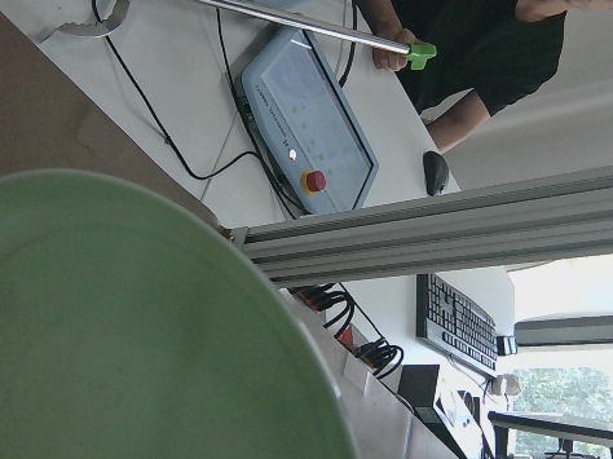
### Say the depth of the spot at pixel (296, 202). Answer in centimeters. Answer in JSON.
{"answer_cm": 83.1}

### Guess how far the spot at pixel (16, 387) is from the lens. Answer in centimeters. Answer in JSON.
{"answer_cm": 21.9}

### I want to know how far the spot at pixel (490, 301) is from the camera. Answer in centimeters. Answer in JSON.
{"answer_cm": 155.1}

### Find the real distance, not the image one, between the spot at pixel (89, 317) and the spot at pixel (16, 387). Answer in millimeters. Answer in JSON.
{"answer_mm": 35}

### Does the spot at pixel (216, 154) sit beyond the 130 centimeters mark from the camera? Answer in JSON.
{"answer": false}

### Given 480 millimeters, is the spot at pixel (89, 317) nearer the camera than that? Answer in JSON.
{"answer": true}

